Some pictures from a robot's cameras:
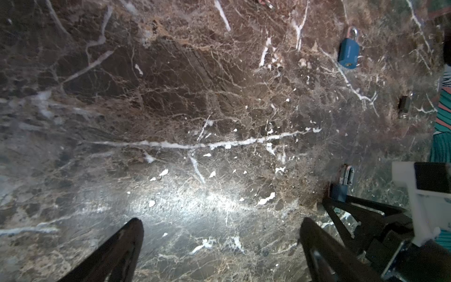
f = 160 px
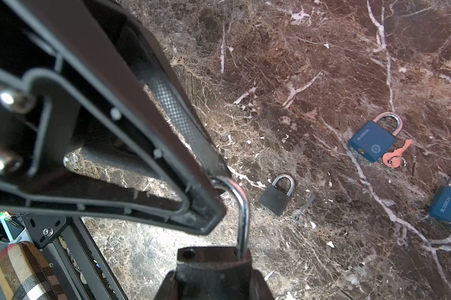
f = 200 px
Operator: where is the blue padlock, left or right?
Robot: Right.
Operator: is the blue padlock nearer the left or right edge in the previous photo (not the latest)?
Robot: Right.
